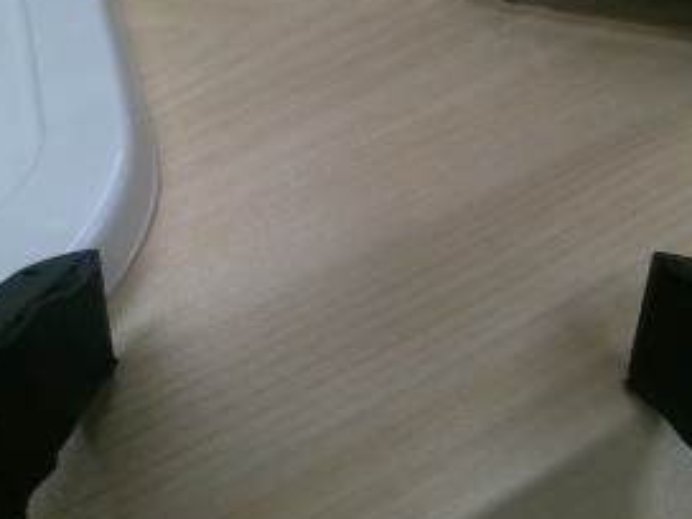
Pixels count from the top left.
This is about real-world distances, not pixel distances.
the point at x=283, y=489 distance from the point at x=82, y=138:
7.4 centimeters.
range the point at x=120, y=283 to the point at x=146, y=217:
1.4 centimeters.
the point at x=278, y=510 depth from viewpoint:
8.8 centimeters.
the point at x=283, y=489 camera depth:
8.9 centimeters.
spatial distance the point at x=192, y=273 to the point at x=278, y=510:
4.5 centimeters.
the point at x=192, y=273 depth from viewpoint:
10.4 centimeters.
